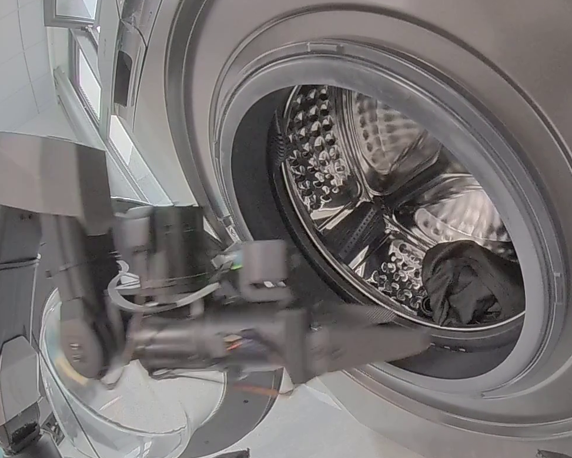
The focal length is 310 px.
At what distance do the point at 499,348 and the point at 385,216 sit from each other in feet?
1.322

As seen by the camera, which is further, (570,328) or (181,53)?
(181,53)

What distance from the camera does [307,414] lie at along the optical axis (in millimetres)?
736

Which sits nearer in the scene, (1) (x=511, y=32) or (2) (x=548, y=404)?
(1) (x=511, y=32)

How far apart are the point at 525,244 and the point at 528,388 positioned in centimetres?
13.3

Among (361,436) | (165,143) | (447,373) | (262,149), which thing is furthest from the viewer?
(361,436)

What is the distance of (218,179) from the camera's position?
13.10 inches

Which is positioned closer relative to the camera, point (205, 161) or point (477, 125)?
point (477, 125)

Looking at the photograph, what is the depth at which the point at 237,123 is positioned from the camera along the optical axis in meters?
0.240

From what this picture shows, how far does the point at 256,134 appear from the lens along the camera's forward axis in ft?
0.926

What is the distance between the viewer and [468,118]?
11.0 cm

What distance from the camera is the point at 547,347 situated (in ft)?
0.410

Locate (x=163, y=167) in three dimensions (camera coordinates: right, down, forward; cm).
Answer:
(-16.9, -8.6, 43.2)

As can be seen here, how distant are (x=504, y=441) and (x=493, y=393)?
0.308 ft

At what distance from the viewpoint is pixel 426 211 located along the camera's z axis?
20.86 inches

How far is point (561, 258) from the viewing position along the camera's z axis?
10.0cm

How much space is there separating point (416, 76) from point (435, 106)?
0.052ft

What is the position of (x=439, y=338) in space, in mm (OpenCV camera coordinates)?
(170, 121, 298)

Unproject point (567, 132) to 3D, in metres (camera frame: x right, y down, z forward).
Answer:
(0.099, -0.043, 0.082)

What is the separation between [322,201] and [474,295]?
1.085ft

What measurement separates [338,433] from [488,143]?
730 millimetres

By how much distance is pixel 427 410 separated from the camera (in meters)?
0.295

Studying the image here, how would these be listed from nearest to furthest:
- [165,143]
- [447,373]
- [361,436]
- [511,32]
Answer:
[511,32] → [447,373] → [165,143] → [361,436]
